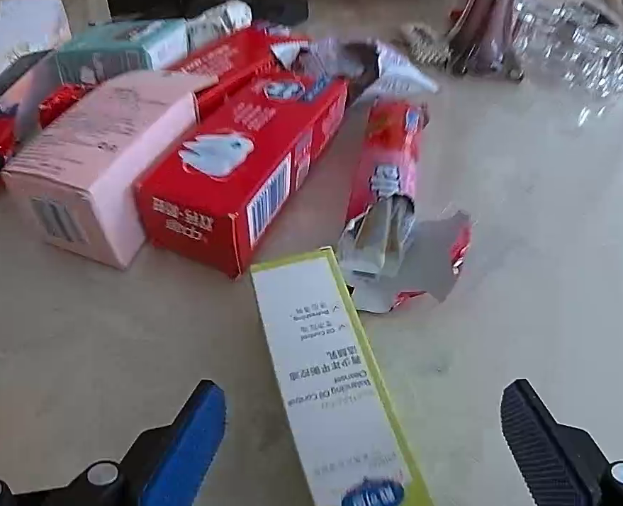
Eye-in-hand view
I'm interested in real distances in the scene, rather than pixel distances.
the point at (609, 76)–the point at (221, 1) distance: 14.0 inches
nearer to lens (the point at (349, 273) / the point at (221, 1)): the point at (349, 273)
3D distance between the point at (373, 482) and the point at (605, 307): 5.3 inches
